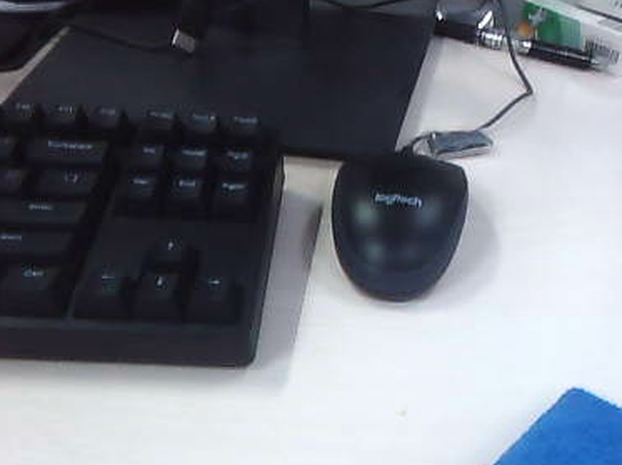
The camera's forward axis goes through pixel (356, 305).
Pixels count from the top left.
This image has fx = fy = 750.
Question: position of the mouse wrt camera, x right, y down, z forward, units millimeters?
Answer: (18, -34, 318)

